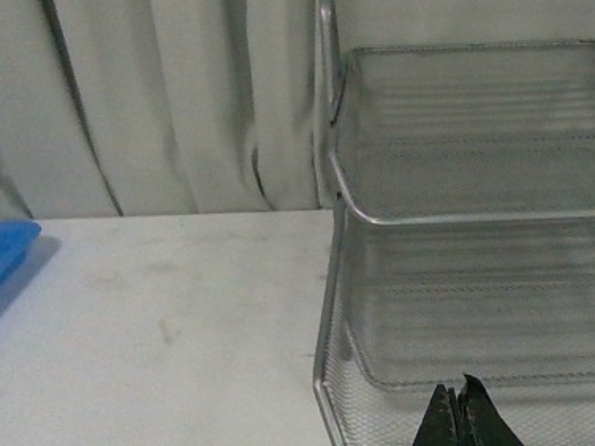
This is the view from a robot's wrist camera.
<question>In this picture, how far from the camera is the spot at 16,361?
A) 1173 mm B) 817 mm C) 569 mm</question>
<answer>C</answer>
<question>The rack at 553,280 closer than the spot at 220,147?
A) Yes B) No</question>
<answer>A</answer>
<question>which is deeper the spot at 174,375 or the spot at 178,166
A) the spot at 174,375 B) the spot at 178,166</question>
<answer>B</answer>
